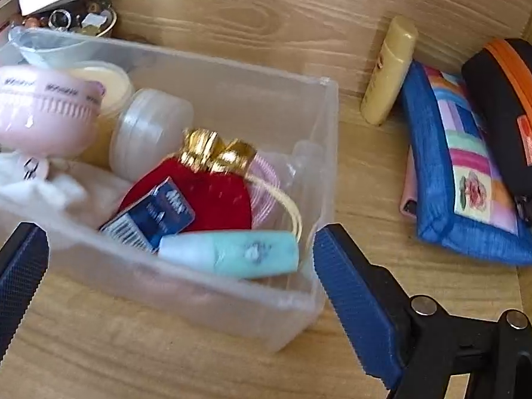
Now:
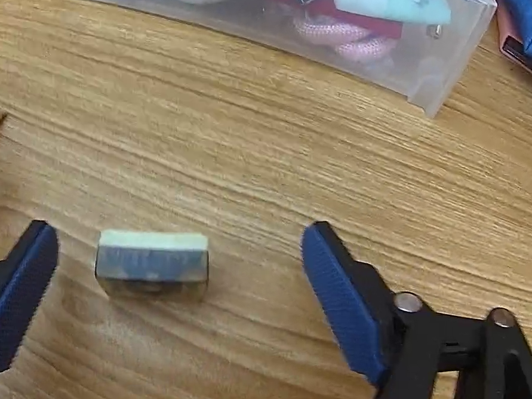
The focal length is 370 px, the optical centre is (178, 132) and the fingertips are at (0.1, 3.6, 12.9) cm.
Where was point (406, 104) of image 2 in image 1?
[245, 343]
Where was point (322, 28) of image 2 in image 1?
[153, 283]
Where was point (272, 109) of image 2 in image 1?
[103, 366]
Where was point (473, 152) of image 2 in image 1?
[317, 380]
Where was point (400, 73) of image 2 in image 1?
[233, 324]
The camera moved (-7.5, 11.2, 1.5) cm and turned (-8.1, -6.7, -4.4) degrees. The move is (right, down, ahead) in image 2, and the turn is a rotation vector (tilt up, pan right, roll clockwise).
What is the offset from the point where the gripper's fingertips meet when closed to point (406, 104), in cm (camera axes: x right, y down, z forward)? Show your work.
In image 1: (245, 343)
Lens distortion: too large to triangulate
Estimated depth ≈ 17.9 cm
Right of the camera ≈ 12.9 cm
Down from the camera ≈ -1.5 cm
From the fingertips = (right, down, depth) - fingertips = (12.9, -1.5, 17.9) - (0.1, 3.6, 12.9) = (12.8, -5.1, 5.0) cm
Is that point where the fingertips would close? no
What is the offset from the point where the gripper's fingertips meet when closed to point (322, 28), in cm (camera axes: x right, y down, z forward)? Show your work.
In image 1: (153, 283)
Lens distortion: too large to triangulate
Estimated depth ≈ 17.9 cm
Right of the camera ≈ 7.6 cm
Down from the camera ≈ -5.5 cm
From the fingertips = (right, down, depth) - fingertips = (7.6, -5.5, 17.9) - (0.1, 3.6, 12.9) = (7.5, -9.1, 5.0) cm
Is that point where the fingertips would close? no
